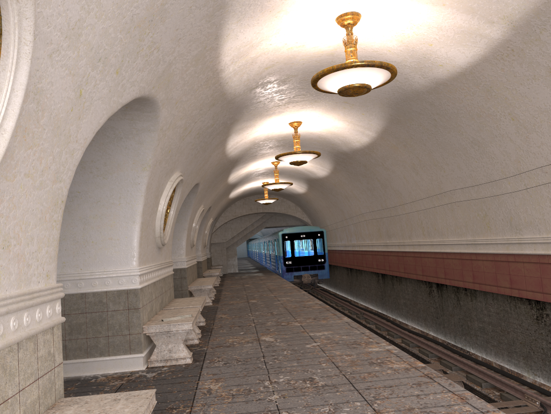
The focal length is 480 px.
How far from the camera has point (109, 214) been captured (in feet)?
19.1

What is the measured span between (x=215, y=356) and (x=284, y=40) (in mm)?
4108

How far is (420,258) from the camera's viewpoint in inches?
446

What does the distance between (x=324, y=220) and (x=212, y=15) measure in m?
17.5

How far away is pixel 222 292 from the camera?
15107mm

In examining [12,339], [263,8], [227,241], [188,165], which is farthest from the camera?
[227,241]

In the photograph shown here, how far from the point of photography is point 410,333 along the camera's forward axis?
10598 millimetres

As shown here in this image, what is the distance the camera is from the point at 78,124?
3.16 meters

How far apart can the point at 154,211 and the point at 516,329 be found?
239 inches

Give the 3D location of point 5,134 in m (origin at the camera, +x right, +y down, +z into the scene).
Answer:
(-1.20, -0.32, 2.13)

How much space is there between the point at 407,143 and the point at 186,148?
4.58 m

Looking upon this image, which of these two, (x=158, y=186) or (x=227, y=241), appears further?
(x=227, y=241)

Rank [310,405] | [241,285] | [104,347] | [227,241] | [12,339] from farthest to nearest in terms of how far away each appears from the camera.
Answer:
1. [227,241]
2. [241,285]
3. [104,347]
4. [310,405]
5. [12,339]

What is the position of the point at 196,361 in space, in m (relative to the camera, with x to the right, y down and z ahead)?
(-0.99, 1.93, 5.99)

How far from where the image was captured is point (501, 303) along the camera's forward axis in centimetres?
819

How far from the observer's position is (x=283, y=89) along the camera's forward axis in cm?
797

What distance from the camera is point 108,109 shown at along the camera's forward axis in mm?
3610

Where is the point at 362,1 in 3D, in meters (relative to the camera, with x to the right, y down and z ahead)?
(0.98, -2.29, 5.34)

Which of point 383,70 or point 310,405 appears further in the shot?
point 383,70

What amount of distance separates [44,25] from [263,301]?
10.2 m

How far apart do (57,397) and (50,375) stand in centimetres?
19

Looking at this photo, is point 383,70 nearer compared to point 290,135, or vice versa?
point 383,70

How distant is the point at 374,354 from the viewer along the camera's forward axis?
567 cm
